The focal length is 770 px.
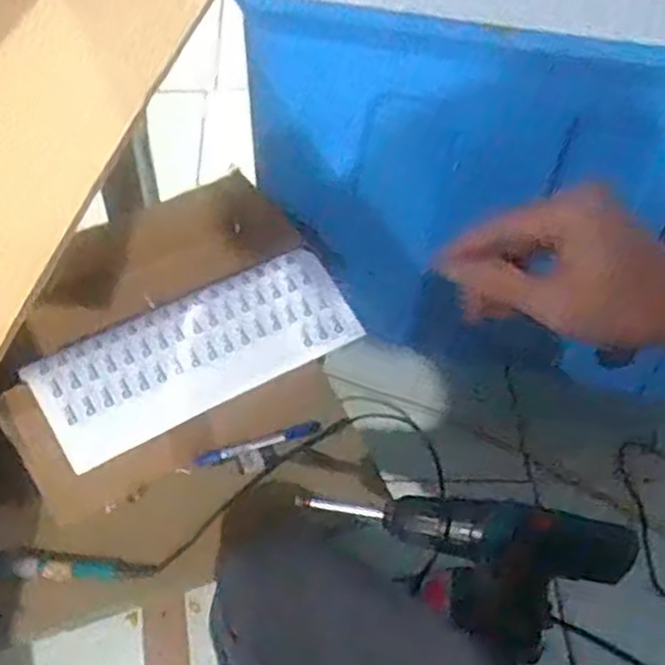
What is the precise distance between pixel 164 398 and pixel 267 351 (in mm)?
94

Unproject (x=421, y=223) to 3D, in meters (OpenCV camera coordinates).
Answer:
(0.078, -0.095, 0.737)

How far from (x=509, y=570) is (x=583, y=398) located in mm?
350

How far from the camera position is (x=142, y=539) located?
703mm

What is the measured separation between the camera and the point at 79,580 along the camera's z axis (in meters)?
0.65

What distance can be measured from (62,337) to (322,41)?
371 millimetres

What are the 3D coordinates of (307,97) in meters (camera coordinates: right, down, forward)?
(-0.023, -0.184, 0.651)

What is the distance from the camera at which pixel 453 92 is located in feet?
1.99

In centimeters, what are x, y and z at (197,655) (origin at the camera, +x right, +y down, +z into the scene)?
(-12.3, 29.5, 66.5)

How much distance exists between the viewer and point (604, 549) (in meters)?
0.58

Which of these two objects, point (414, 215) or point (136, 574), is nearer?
point (136, 574)

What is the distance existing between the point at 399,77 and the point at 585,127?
0.14 metres

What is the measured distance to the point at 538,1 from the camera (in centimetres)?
53.9

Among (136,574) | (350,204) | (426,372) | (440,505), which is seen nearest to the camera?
(440,505)

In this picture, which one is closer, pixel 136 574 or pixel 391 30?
pixel 391 30

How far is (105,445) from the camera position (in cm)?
55.0

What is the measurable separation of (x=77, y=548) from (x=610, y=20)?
0.58 meters

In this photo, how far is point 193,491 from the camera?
0.73 metres

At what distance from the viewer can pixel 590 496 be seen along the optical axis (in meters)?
0.85

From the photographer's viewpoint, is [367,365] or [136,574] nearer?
[136,574]

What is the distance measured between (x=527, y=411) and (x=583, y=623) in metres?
0.25

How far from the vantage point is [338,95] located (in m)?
0.64

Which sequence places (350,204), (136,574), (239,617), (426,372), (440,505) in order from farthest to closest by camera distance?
1. (426,372)
2. (350,204)
3. (136,574)
4. (440,505)
5. (239,617)
